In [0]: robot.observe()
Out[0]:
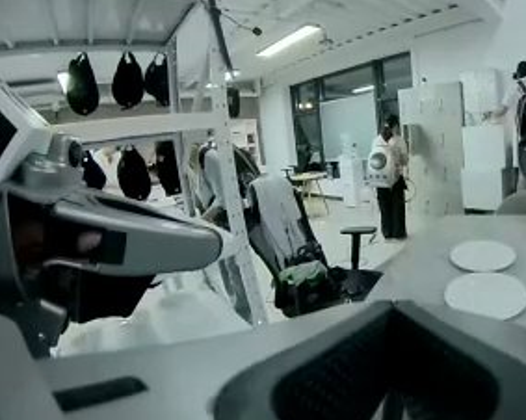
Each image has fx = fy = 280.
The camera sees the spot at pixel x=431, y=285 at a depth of 49 centimetres.
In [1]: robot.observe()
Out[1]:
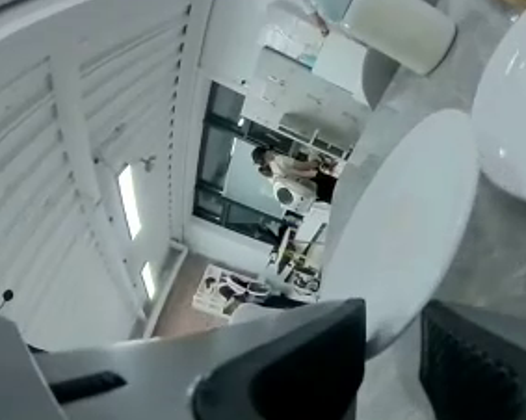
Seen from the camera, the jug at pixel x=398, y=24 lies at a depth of 25 centimetres.
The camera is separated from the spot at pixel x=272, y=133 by 392 centimetres.
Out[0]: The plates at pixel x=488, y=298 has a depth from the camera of 38 centimetres.
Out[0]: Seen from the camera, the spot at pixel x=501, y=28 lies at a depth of 196 centimetres.
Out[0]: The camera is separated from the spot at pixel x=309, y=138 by 495 centimetres.
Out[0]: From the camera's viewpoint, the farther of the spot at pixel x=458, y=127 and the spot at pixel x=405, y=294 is the spot at pixel x=458, y=127.
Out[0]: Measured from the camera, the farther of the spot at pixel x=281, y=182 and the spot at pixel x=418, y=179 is the spot at pixel x=418, y=179.
